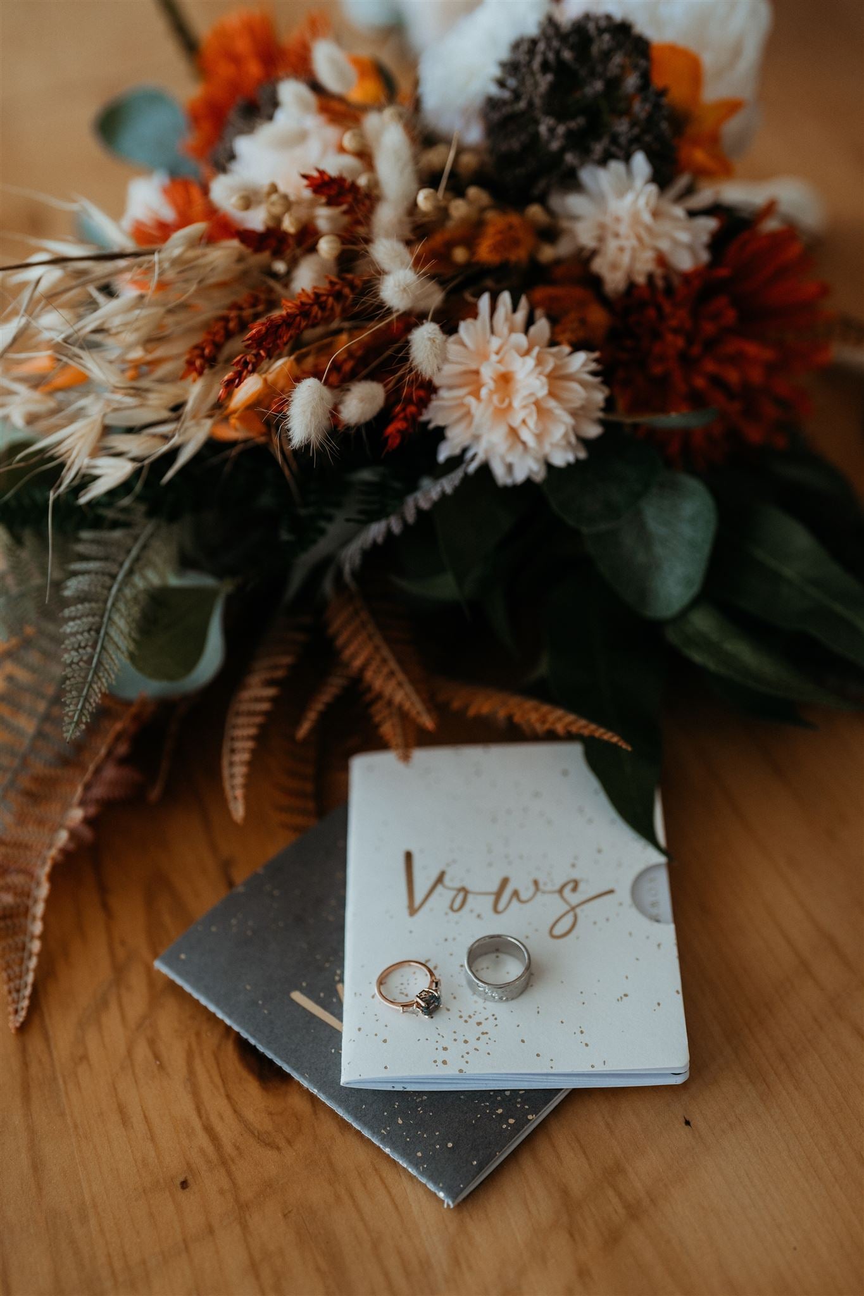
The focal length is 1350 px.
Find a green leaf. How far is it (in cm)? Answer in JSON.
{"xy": [611, 691], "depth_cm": 48.5}
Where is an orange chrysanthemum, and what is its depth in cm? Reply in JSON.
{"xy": [723, 345], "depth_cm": 48.6}
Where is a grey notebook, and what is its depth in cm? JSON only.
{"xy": [303, 1012], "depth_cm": 44.3}
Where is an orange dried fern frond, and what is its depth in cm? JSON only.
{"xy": [258, 705], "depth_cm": 48.9}
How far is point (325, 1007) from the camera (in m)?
0.443
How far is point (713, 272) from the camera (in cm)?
48.4
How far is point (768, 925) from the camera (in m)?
0.460
